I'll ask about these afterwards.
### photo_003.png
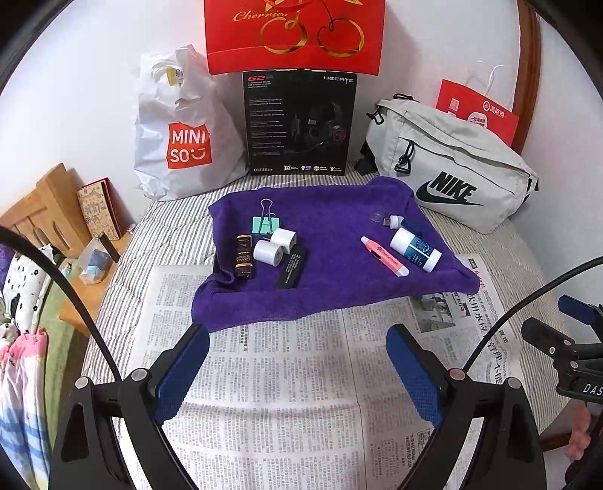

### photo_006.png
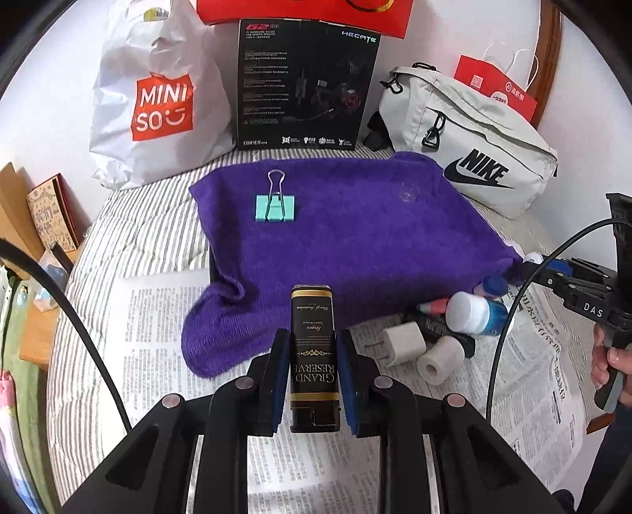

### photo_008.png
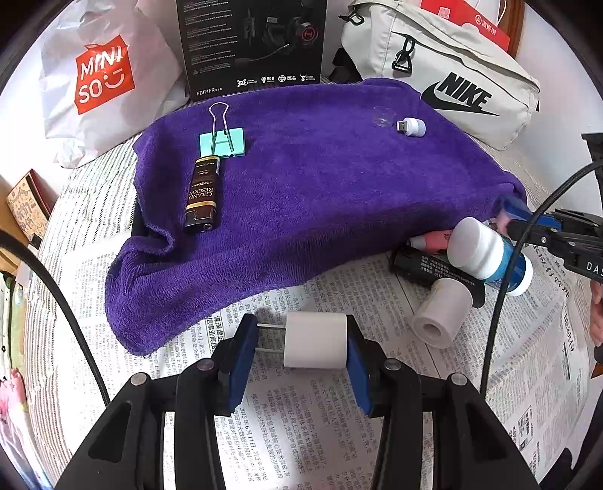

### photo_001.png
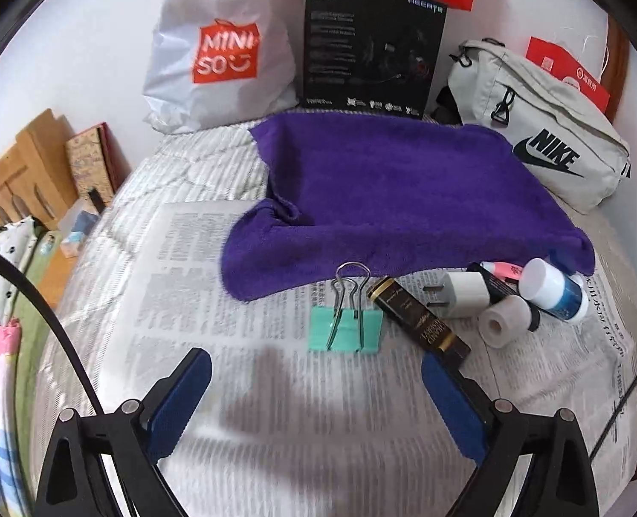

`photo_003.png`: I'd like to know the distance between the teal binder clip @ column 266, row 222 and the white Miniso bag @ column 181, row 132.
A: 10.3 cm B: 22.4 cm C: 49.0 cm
B
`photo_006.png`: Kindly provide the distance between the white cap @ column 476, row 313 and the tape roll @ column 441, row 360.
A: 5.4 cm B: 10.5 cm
A
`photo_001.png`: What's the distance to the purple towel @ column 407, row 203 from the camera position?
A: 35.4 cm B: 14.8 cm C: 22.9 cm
C
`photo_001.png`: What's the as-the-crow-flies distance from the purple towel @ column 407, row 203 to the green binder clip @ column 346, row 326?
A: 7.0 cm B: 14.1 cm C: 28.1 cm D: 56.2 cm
B
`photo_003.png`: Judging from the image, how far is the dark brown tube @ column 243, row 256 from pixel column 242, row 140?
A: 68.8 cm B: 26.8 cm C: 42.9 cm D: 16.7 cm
B
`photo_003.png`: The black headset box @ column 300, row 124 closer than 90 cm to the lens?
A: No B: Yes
B
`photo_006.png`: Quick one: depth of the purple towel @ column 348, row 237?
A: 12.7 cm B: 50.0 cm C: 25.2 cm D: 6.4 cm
C
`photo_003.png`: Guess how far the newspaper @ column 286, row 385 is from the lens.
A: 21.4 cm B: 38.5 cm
A
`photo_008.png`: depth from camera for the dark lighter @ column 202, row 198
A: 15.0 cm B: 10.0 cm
A
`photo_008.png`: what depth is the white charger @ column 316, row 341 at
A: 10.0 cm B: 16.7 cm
A
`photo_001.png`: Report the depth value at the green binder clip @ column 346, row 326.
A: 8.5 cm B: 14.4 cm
B
